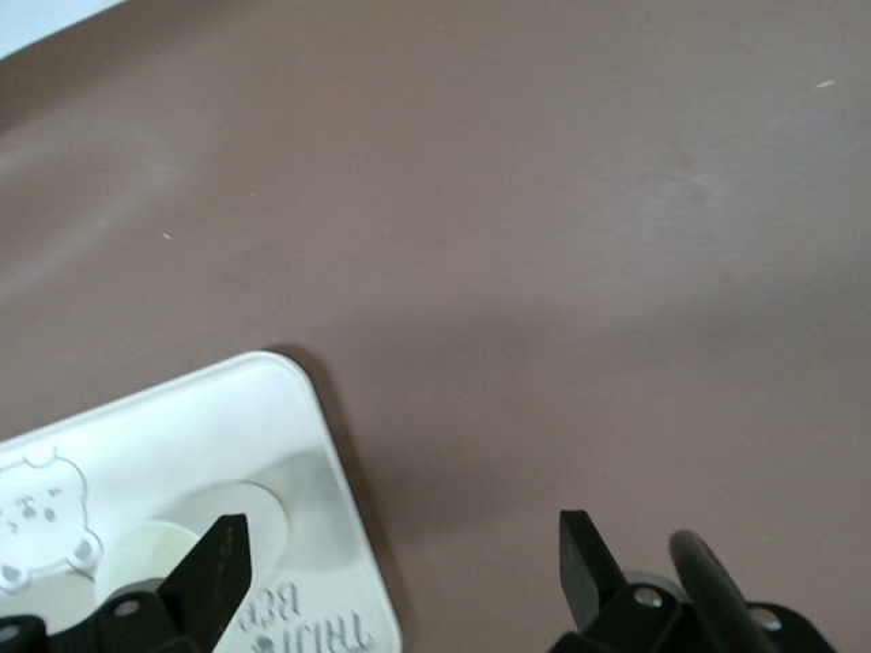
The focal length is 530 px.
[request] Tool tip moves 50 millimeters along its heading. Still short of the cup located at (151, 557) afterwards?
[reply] yes
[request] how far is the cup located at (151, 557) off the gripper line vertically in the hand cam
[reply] About 79 millimeters down.
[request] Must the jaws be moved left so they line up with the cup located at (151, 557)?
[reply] yes
